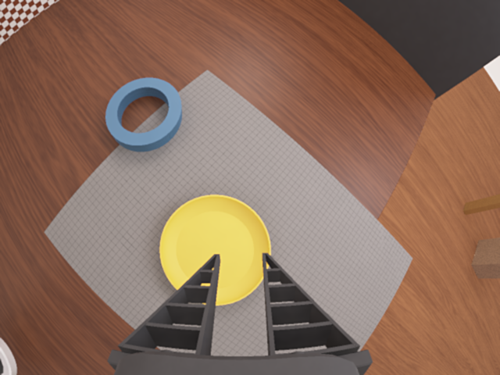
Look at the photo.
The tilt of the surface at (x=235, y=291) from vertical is 57°.
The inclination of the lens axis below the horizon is 72°.
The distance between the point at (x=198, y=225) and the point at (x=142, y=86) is 22 centimeters.
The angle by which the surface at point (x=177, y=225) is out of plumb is 59°.
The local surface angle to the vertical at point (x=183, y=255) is 90°.
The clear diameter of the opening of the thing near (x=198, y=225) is 14 centimeters.
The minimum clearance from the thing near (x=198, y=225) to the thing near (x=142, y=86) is 9 centimeters.
